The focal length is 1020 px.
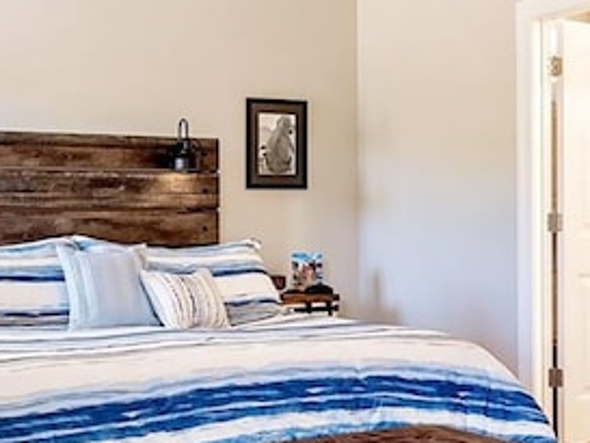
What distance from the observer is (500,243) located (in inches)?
199

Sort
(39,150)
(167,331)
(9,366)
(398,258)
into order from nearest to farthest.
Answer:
(9,366)
(167,331)
(39,150)
(398,258)

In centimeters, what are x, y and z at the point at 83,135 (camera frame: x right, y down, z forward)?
(-103, -43, 491)

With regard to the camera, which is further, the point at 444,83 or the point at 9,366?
the point at 444,83

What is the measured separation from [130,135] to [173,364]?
243cm

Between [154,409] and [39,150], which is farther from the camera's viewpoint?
[39,150]

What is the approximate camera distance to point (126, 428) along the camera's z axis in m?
2.63

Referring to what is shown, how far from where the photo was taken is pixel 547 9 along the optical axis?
15.8 ft

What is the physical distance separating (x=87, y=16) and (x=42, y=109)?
20.7 inches

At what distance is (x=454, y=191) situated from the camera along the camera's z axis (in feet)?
17.4

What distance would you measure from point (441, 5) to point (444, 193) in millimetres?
956

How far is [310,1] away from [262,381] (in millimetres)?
3254

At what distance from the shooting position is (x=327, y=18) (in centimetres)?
576

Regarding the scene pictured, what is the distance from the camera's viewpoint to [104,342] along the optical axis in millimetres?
3319

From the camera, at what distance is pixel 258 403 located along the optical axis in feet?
9.41

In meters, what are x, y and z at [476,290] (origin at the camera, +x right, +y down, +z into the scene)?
(0.88, 0.34, 5.18)

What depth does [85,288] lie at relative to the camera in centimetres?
388

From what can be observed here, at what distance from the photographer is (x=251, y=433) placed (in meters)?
2.82

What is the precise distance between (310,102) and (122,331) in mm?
2393

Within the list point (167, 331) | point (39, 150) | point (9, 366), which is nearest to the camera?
point (9, 366)

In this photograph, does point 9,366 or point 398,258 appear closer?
point 9,366

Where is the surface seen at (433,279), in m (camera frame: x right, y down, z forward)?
(0.70, 0.30, 5.41)

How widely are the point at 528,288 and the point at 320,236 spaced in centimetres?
125
